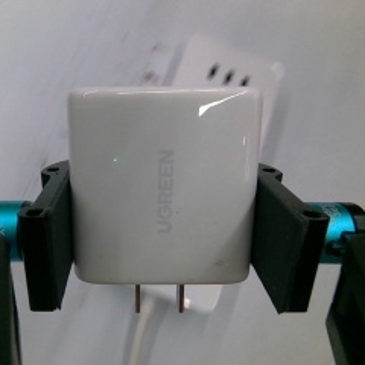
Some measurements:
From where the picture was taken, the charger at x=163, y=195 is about 3 in away.
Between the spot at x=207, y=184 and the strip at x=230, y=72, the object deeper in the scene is the strip at x=230, y=72.
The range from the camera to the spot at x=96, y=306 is 9 in.
